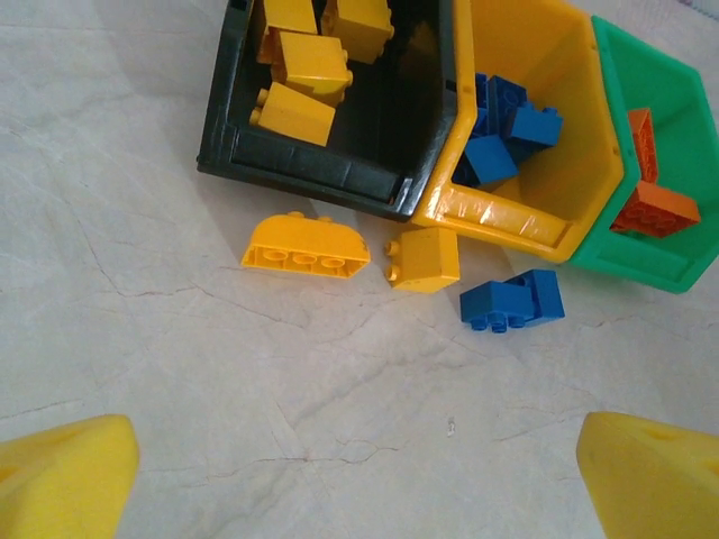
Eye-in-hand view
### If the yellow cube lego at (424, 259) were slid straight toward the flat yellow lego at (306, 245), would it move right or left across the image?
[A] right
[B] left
B

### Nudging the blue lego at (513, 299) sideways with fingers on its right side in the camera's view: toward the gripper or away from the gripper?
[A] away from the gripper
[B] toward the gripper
B

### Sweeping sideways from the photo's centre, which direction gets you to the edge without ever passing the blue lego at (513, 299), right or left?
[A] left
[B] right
A

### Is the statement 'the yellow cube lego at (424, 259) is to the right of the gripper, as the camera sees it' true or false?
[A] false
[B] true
B

